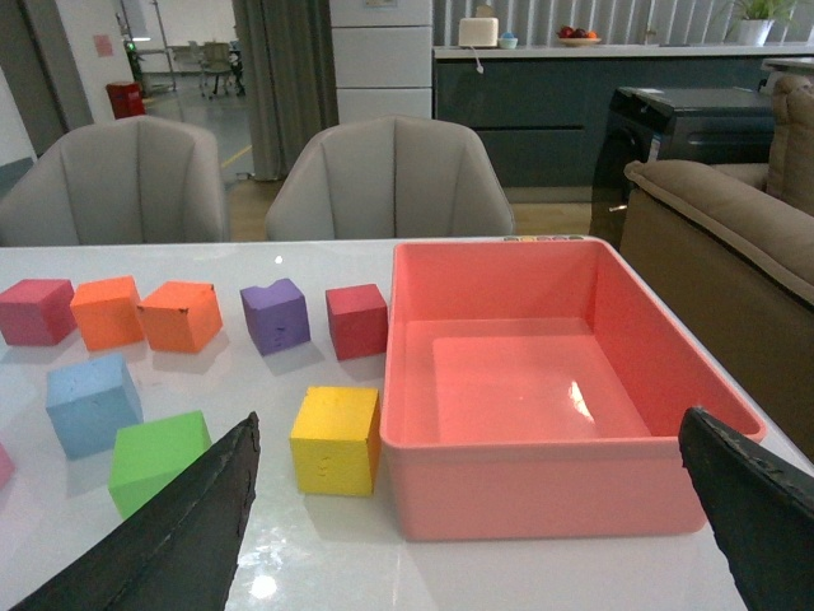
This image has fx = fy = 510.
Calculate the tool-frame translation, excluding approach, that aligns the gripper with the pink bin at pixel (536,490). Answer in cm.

Right 7.7 cm / down 20.1 cm

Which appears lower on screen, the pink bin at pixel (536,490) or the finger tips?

The pink bin at pixel (536,490)

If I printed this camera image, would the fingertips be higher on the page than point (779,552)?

Yes

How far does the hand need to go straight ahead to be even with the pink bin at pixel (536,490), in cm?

15.5 cm

